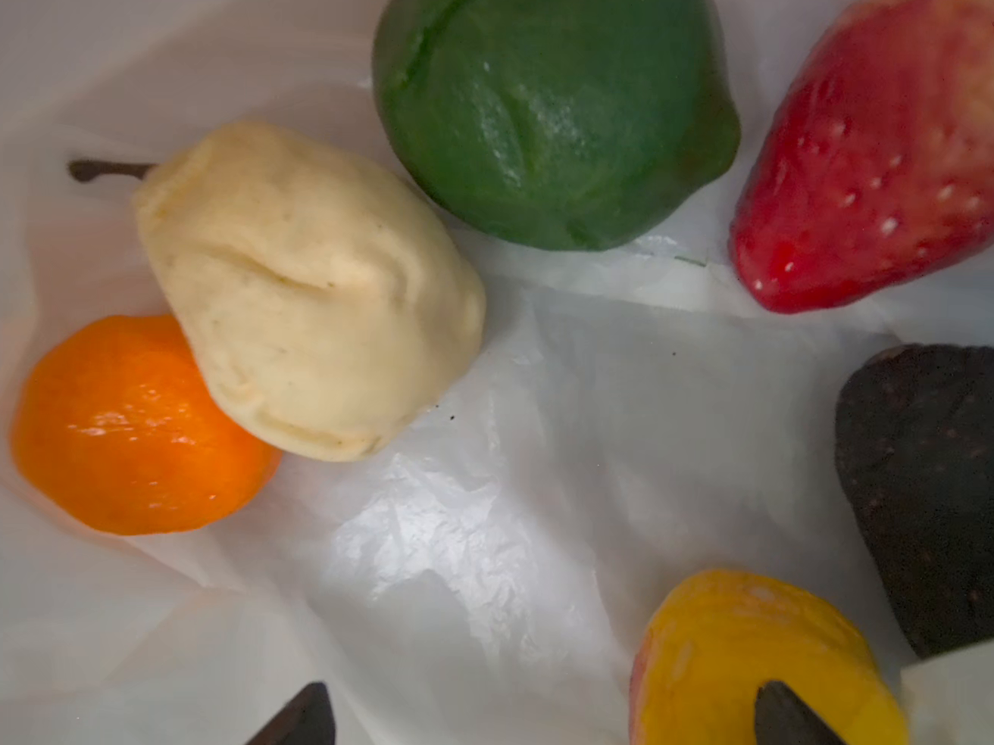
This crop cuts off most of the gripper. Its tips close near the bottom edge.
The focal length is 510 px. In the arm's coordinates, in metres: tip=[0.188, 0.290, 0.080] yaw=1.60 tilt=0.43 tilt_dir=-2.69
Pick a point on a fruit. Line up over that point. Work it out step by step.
Fruit: pixel (129, 446)
Going straight down, the gripper lands at: (579, 569)
Offset right in the picture ≈ -0.111 m
Offset up in the picture ≈ 0.041 m
Picture right, in the arm's axes = (cos(yaw), sin(yaw)) = (cos(1.60), sin(1.60)) = (-0.029, 1.000)
Picture up, in the arm's axes = (-sin(yaw), cos(yaw)) = (-1.000, -0.029)
Move = offset right × picture right + offset up × picture up = -0.111 × (-0.029, 1.000) + 0.041 × (-1.000, -0.029) = (-0.038, -0.112) m
Goal = tip + move = (0.188, 0.290) + (-0.038, -0.112) = (0.150, 0.178) m
Distance to move = √((-0.038)² + (-0.112)²) = 0.118 m
Already lined up (within 0.02 m)? 0.118 ≥ 0.02, so no
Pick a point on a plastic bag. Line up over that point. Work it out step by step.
Plastic bag: pixel (57, 670)
Going straight down, the gripper lands at: (579, 569)
Offset right in the picture ≈ -0.204 m
Offset up in the picture ≈ -0.049 m
Picture right, in the arm's axes = (cos(yaw), sin(yaw)) = (cos(1.60), sin(1.60)) = (-0.029, 1.000)
Picture up, in the arm's axes = (-sin(yaw), cos(yaw)) = (-1.000, -0.029)
Move = offset right × picture right + offset up × picture up = -0.204 × (-0.029, 1.000) + (-0.049) × (-1.000, -0.029) = (0.055, -0.203) m
Goal = tip + move = (0.188, 0.290) + (0.055, -0.203) = (0.243, 0.087) m
Distance to move = √(0.055² + (-0.203)²) = 0.210 m
Already lined up (within 0.02 m)? 0.210 ≥ 0.02, so no
